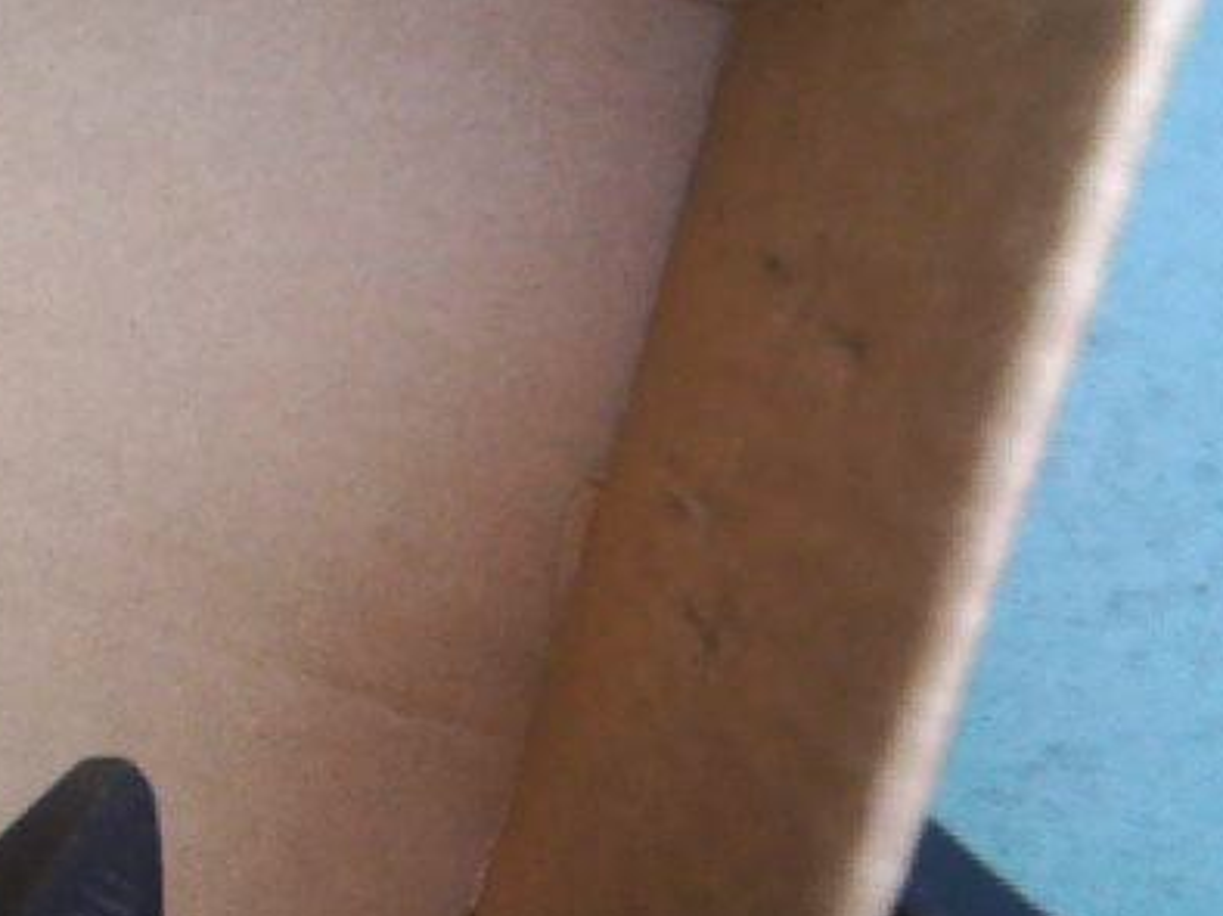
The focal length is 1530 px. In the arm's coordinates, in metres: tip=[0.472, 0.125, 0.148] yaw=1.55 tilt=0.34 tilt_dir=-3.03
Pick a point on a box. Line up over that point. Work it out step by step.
Box: pixel (72, 249)
Where the gripper would land: (481, 719)
Error right in the picture ≈ -0.050 m
Error up in the picture ≈ 0.055 m
Picture right, in the arm's axes = (cos(yaw), sin(yaw)) = (cos(1.55), sin(1.55)) = (0.021, 1.000)
Picture up, in the arm's axes = (-sin(yaw), cos(yaw)) = (-1.000, 0.021)
Move = error right × picture right + error up × picture up = -0.050 × (0.021, 1.000) + 0.055 × (-1.000, 0.021) = (-0.056, -0.049) m
Target = tip + move = (0.472, 0.125) + (-0.056, -0.049) = (0.416, 0.076) m
Distance to move = √((-0.056)² + (-0.049)²) = 0.074 m
Lined up before moving (within 0.02 m)? 0.074 ≥ 0.02, so no
